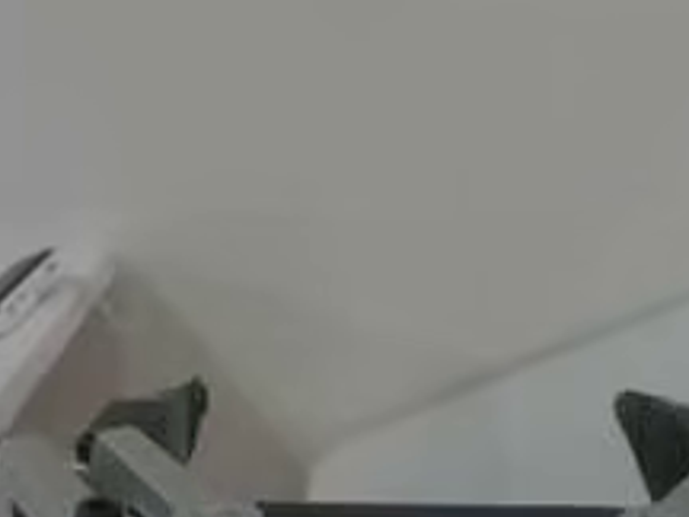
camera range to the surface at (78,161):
725 mm
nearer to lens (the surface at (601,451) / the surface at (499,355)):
the surface at (601,451)
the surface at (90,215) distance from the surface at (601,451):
376 mm
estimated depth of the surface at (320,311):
749 mm
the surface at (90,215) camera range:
740 mm
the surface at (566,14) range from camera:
647 mm
